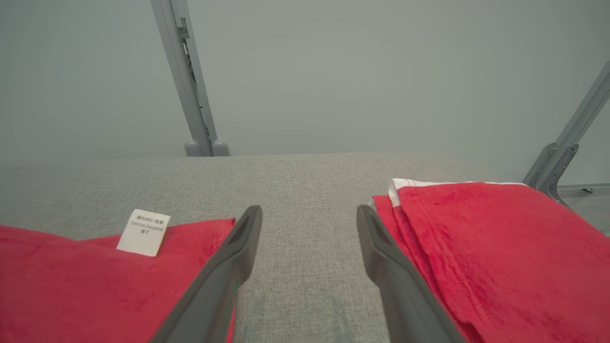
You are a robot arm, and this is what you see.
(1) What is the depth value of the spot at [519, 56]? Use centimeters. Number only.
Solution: 51.1
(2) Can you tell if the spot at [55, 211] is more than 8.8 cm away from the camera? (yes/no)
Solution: yes
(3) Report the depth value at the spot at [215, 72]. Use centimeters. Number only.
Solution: 51.3
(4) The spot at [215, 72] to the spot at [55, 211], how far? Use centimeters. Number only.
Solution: 41.4
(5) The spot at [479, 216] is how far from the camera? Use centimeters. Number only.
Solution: 17.3
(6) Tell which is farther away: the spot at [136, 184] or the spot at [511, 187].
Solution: spot at [136, 184]
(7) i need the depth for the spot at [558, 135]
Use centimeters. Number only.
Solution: 63.6
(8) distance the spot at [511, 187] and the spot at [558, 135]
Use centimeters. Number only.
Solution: 71.8
